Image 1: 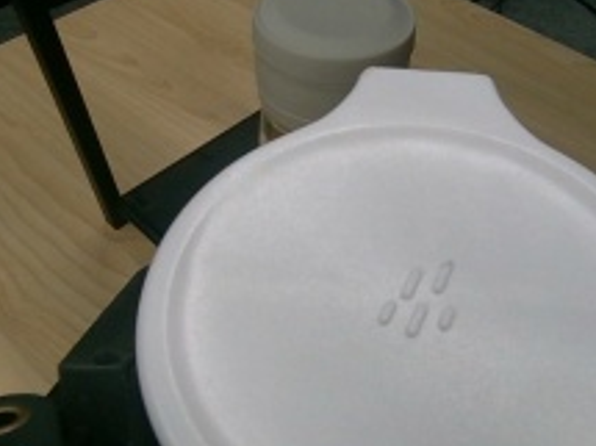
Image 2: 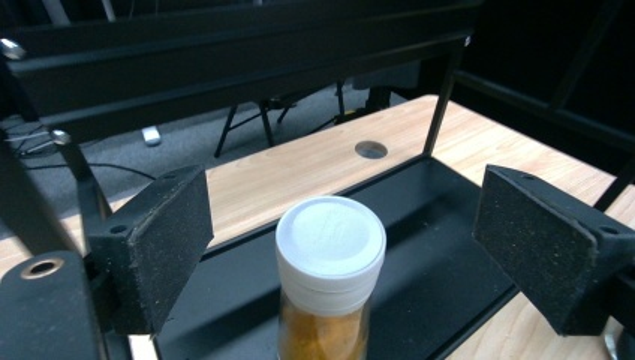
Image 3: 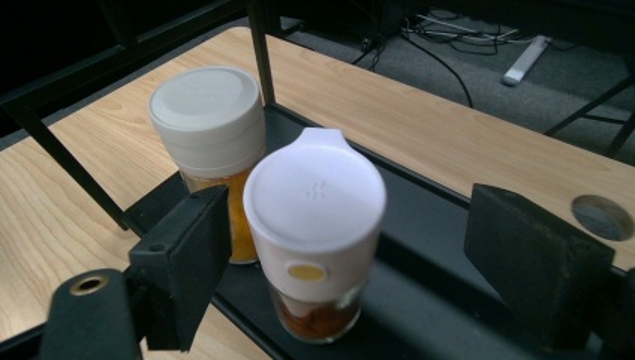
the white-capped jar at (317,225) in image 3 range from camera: 0.125 m
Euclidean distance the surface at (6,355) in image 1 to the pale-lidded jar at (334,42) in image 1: 0.217 m
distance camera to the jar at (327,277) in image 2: 0.147 m
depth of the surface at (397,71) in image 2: 1.408 m
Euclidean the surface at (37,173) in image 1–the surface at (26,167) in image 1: 0.009 m
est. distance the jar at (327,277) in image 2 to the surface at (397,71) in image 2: 1.405 m
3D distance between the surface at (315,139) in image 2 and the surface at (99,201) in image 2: 0.353 m
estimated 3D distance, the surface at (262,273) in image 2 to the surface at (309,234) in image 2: 0.163 m
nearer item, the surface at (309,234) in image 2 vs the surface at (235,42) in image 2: The surface at (309,234) in image 2
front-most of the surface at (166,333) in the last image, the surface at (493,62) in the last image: The surface at (166,333) in the last image
